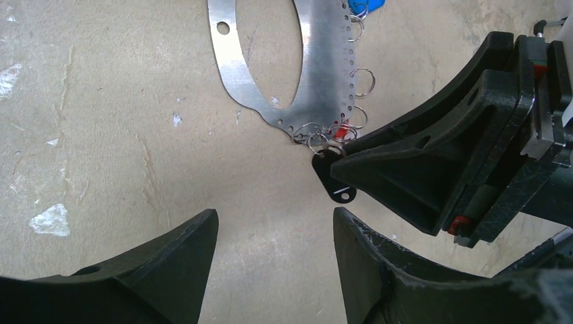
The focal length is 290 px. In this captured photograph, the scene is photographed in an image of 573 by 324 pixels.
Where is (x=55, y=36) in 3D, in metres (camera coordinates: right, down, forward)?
(-0.126, -0.069, 0.153)

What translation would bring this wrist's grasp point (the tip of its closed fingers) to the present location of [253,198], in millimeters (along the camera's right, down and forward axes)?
(-19, -2, 55)

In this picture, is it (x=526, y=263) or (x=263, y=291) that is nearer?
(x=263, y=291)

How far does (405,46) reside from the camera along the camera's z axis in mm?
283

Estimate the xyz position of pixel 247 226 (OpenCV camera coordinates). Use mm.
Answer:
(-30, 43, 201)

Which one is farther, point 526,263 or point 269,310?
point 526,263

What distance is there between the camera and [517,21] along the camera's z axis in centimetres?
39.0

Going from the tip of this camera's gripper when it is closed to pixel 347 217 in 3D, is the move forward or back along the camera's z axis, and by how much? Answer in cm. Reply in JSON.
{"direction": "back", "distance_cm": 2.2}

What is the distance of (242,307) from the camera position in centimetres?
19.7

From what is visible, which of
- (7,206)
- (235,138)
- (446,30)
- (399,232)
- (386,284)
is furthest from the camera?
(446,30)

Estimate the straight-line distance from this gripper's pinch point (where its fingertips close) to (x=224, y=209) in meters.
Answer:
0.058

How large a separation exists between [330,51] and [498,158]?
0.518 feet

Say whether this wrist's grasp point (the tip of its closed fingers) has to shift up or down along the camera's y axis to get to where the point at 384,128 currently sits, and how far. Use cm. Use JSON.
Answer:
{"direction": "up", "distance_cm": 4.9}

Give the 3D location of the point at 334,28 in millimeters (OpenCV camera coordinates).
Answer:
(37, -114, 241)

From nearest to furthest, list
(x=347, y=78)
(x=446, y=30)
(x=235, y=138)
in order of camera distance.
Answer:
1. (x=235, y=138)
2. (x=347, y=78)
3. (x=446, y=30)

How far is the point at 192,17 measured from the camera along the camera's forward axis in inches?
7.38

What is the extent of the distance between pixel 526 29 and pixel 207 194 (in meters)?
0.486

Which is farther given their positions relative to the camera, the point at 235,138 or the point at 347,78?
the point at 347,78

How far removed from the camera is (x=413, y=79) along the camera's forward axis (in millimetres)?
287

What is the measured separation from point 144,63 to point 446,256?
0.325 m

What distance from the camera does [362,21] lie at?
257 mm

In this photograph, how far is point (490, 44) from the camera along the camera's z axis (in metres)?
0.135

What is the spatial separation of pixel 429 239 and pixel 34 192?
0.312 m

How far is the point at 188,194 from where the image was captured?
7.21 inches

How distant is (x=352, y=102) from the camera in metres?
0.247

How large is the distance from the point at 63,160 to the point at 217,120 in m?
0.087

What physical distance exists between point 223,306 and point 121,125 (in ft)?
0.427
